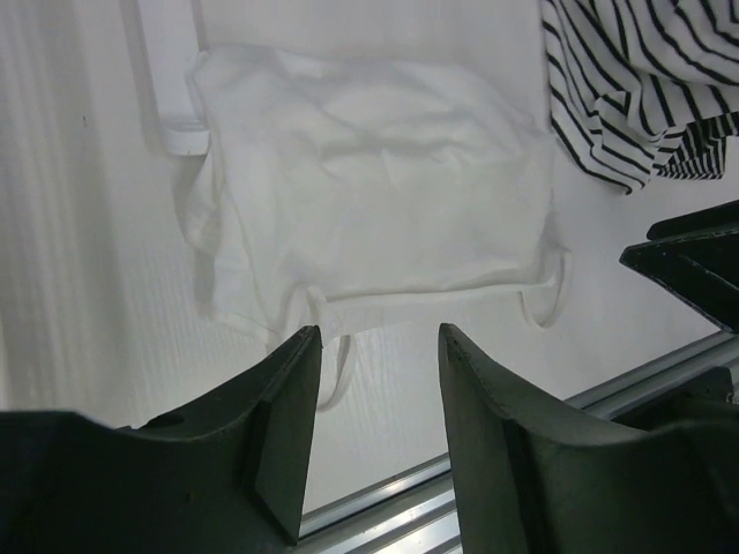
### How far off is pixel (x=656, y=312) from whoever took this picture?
18.8 inches

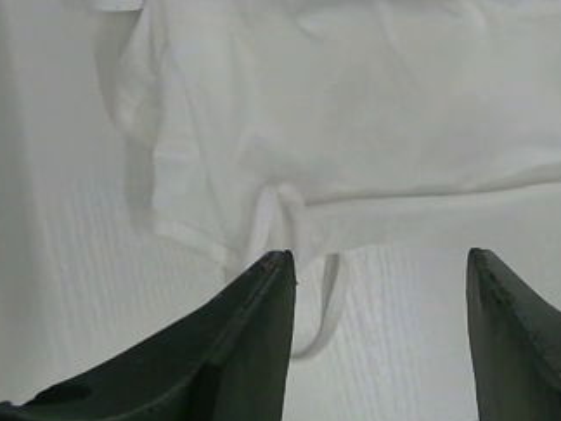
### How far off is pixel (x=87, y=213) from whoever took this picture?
12.5 inches

